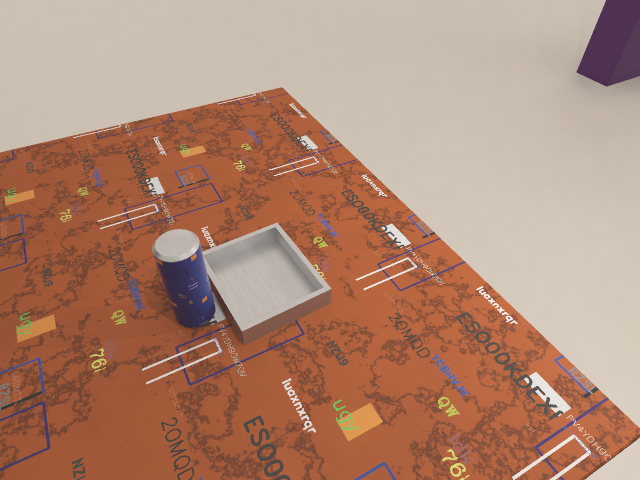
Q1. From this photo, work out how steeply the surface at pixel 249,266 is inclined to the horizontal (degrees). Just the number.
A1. 0

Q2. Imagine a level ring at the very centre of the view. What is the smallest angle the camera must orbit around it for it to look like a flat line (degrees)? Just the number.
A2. 44

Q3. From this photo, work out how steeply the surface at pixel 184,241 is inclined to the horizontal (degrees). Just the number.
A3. 0

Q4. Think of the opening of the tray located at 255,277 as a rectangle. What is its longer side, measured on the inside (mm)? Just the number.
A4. 139

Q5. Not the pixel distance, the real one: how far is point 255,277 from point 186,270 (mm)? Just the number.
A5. 146

